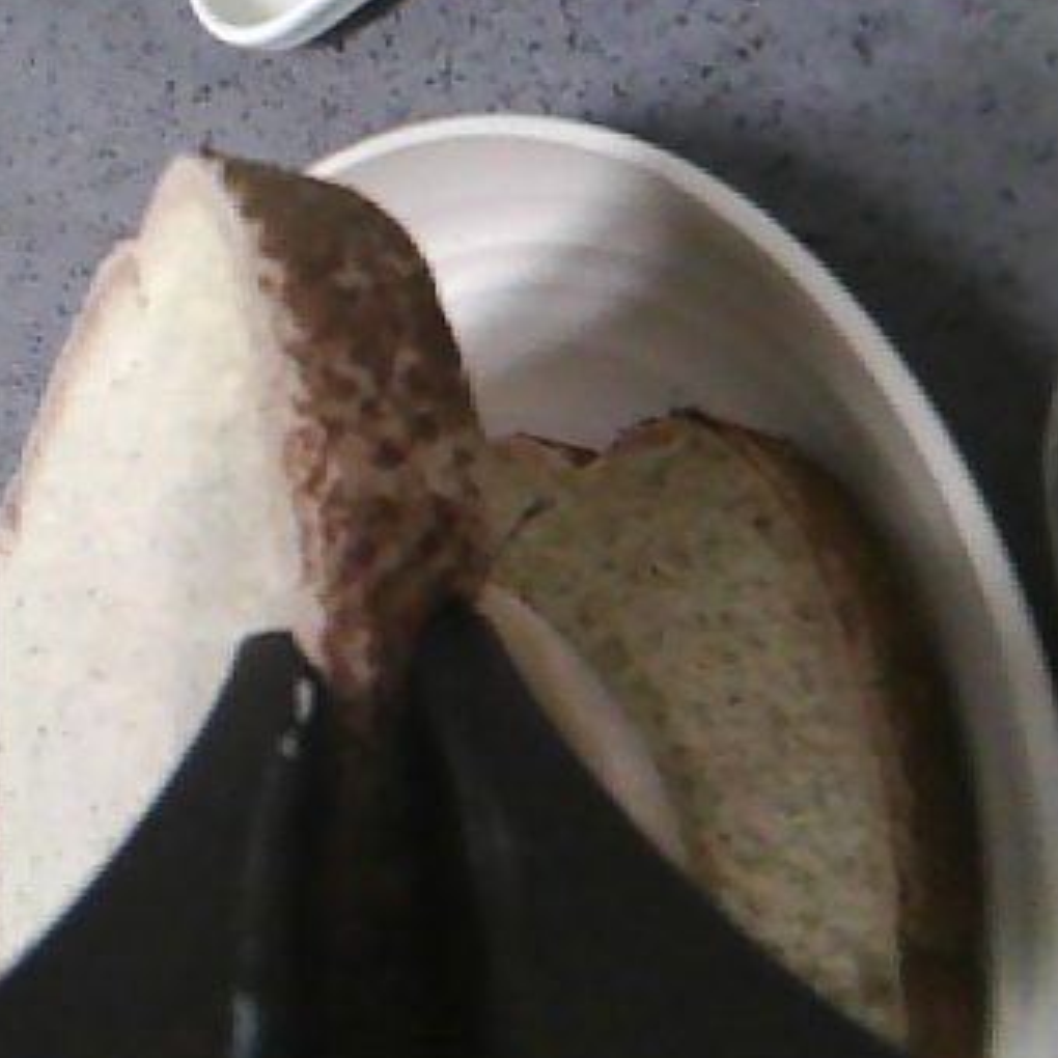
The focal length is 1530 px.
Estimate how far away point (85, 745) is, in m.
0.171
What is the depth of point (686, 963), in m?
0.069
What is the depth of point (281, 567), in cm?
11.3
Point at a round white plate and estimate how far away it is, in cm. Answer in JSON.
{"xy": [614, 287], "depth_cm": 20.8}
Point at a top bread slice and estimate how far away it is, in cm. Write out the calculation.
Pixel: (695, 558)
Edge pixels: (611, 449), (979, 1008)
Apparent size = √((979 − 611)² + (1008 − 449)²) = 669 px
True size ≈ 6.9 cm
Depth = focal length × true size / apparent size = 1530 × 6.9 / 669 = 15.8 cm
